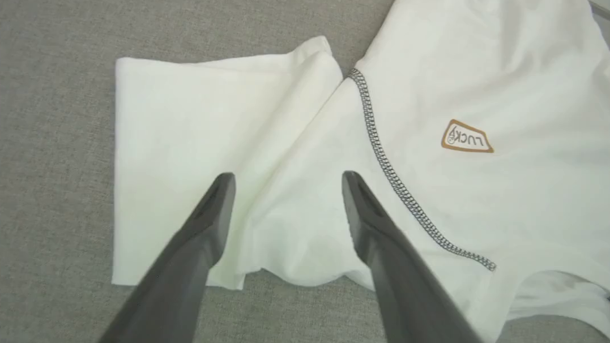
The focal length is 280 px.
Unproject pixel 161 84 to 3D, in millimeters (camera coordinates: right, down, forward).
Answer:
(-87, -53, 159)

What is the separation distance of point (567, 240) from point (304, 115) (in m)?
0.222

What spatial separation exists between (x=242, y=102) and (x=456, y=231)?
0.165 metres

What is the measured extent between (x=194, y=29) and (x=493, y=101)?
234 mm

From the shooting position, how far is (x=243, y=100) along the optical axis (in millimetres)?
170

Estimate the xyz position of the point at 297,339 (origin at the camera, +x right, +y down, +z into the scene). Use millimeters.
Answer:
(-4, 95, 159)

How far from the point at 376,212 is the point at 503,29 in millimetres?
280

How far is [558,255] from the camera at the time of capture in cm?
21.2

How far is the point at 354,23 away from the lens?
0.212 m

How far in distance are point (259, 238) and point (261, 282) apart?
1.02 inches

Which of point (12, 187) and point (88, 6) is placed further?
point (88, 6)

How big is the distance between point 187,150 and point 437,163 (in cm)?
16.6

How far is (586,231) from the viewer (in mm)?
225

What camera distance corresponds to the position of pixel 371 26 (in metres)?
0.216

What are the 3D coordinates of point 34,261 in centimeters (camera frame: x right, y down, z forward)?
(-14.2, 4.8, 13.1)

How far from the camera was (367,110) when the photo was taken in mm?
192

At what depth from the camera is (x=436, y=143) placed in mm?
202

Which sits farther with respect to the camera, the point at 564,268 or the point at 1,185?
the point at 564,268

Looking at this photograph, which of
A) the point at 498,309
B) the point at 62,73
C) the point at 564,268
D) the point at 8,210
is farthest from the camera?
the point at 564,268

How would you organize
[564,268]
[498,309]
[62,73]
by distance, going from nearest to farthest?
[62,73] < [498,309] < [564,268]

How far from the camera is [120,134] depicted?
149mm

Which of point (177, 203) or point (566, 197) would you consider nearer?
point (177, 203)

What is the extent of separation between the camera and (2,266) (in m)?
0.127
